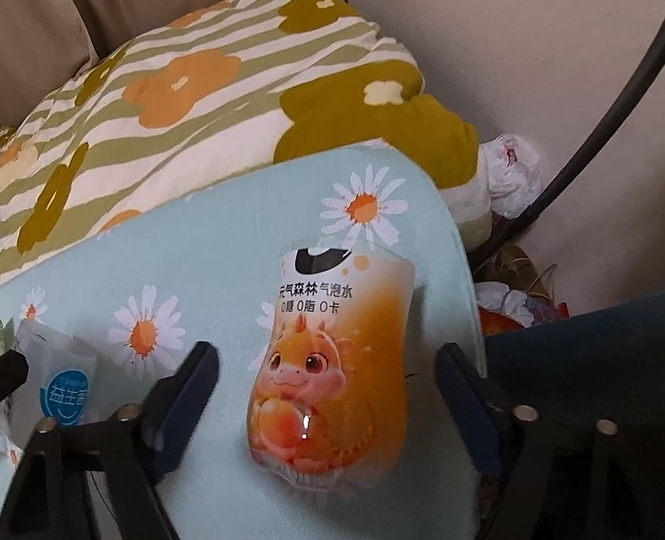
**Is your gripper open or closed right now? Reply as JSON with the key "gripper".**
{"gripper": "open"}

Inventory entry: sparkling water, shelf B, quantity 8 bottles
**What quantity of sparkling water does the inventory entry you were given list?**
The entry lists 8 bottles of sparkling water.

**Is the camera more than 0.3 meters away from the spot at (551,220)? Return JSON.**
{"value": true}

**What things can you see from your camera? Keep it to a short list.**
Drink wrapper, daisy-print surface, flowered striped bedding, white packet, white plastic bag, dark curved bar.

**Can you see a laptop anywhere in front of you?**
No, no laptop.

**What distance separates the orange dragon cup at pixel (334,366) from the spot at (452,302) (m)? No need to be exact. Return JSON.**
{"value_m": 0.06}

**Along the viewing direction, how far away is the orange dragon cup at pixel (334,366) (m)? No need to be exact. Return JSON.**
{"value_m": 0.10}

